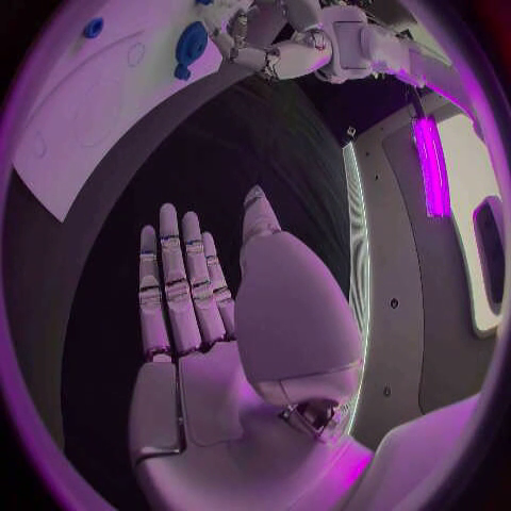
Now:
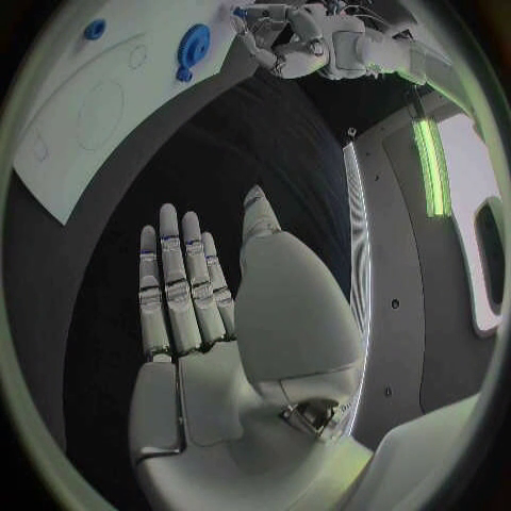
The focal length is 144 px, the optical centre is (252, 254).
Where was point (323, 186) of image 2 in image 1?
[322, 186]
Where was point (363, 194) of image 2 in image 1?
[362, 192]
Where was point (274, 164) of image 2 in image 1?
[273, 164]
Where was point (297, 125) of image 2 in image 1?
[297, 125]
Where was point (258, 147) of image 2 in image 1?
[257, 147]
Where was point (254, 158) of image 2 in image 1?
[254, 157]
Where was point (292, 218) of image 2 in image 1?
[291, 218]
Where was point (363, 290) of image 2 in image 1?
[362, 289]
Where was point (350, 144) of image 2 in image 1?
[350, 143]
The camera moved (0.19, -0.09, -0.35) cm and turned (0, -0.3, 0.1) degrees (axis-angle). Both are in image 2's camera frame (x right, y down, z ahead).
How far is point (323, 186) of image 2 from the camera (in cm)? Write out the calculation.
In image 1: (322, 186)
Lens distortion: too large to triangulate
Depth ≈ 140.1 cm
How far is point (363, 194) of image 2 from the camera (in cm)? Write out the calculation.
In image 1: (362, 192)
Lens distortion: too large to triangulate
Depth ≈ 174.7 cm
